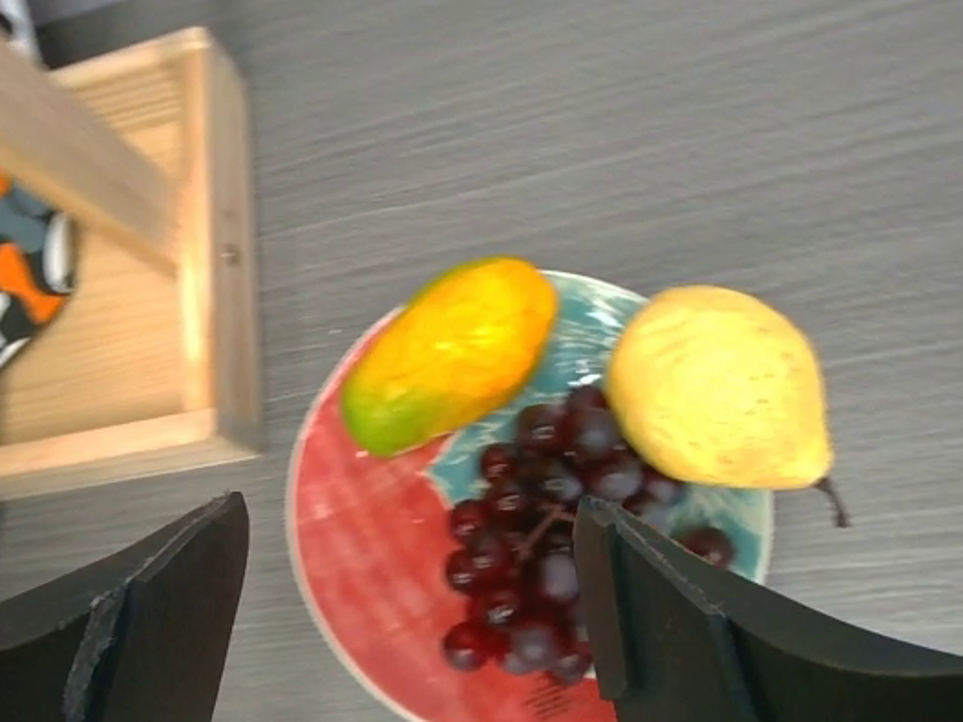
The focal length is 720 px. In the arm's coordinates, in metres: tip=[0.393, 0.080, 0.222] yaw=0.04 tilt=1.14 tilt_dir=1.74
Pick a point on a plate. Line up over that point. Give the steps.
Plate: pixel (371, 545)
Spot straight below the gripper: (514, 568)
Offset right in the image ≈ -0.075 m
Offset up in the image ≈ 0.015 m
Image right, in the arm's axes = (cos(yaw), sin(yaw)) = (cos(0.04), sin(0.04)) = (0.999, 0.040)
Image up, in the arm's axes = (-sin(yaw), cos(yaw)) = (-0.040, 0.999)
Move = offset right × image right + offset up × image up = -0.075 × (0.999, 0.040) + 0.015 × (-0.040, 0.999) = (-0.076, 0.012) m
Goal = tip + move = (0.393, 0.080) + (-0.076, 0.012) = (0.317, 0.092) m
Length of the move = √((-0.076)² + 0.012²) = 0.077 m
Lined up before the move (within 0.02 m)? 0.077 ≥ 0.02, so no
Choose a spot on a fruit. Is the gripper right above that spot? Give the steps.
Fruit: pixel (465, 344)
Spot straight below the gripper: (514, 568)
Offset right in the image ≈ -0.016 m
Offset up in the image ≈ 0.088 m
Image right, in the arm's axes = (cos(yaw), sin(yaw)) = (cos(0.04), sin(0.04)) = (0.999, 0.040)
Image up, in the arm's axes = (-sin(yaw), cos(yaw)) = (-0.040, 0.999)
Move = offset right × image right + offset up × image up = -0.016 × (0.999, 0.040) + 0.088 × (-0.040, 0.999) = (-0.020, 0.087) m
Goal = tip + move = (0.393, 0.080) + (-0.020, 0.087) = (0.373, 0.167) m
Length of the move = √((-0.020)² + 0.087²) = 0.089 m
Lined up (within 0.02 m)? 0.089 ≥ 0.02, so no
